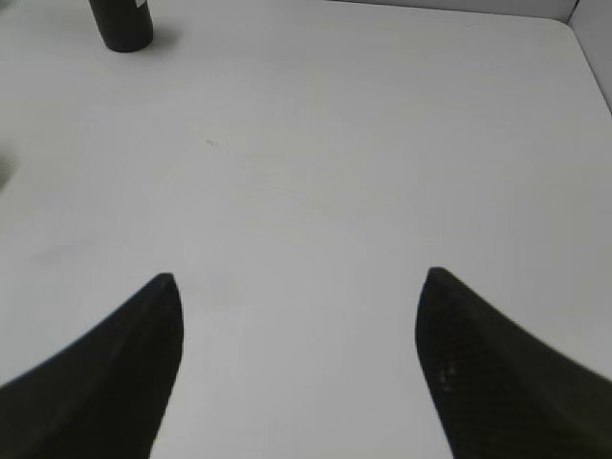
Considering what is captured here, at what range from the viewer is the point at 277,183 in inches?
16.56

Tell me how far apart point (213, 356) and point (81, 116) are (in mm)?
290

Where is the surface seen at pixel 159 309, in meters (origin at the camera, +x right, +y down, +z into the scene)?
(-0.032, 0.021, 0.102)

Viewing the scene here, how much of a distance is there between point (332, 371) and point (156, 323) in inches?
9.47

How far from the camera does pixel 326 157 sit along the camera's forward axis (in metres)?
0.441

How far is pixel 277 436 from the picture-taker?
11.62 inches

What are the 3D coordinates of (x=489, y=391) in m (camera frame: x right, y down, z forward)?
(0.032, 0.031, 0.083)

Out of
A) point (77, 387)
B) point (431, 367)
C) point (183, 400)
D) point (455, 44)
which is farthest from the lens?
point (455, 44)

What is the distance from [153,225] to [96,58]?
0.820 ft

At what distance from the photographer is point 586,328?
34.2 centimetres

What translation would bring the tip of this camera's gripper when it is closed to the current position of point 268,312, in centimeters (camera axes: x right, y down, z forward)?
(-2.8, 4.8, 22.4)

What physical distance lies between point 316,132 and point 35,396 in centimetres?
40.9

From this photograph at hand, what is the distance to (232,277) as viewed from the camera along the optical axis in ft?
1.187

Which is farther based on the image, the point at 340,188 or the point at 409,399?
the point at 340,188

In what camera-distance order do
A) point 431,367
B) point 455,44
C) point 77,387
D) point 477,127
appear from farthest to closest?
point 455,44
point 477,127
point 431,367
point 77,387

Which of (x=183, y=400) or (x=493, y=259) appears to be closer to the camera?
(x=183, y=400)

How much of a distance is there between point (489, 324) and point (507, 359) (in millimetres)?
12

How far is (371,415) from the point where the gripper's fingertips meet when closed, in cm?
21.5

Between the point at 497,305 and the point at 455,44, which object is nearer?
the point at 497,305

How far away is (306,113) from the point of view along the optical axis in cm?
47.8

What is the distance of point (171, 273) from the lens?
0.362 m

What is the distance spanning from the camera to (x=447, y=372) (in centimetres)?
10.3

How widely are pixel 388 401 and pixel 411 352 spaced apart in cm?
3.8

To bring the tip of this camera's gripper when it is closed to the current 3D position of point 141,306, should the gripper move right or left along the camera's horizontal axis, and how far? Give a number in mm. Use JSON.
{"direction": "left", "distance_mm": 34}

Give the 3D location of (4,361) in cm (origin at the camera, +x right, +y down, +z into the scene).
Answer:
(-20.6, 10.2, 32.0)

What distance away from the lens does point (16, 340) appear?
329 millimetres

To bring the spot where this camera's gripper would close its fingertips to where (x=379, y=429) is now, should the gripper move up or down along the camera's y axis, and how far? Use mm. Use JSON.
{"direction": "down", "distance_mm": 112}
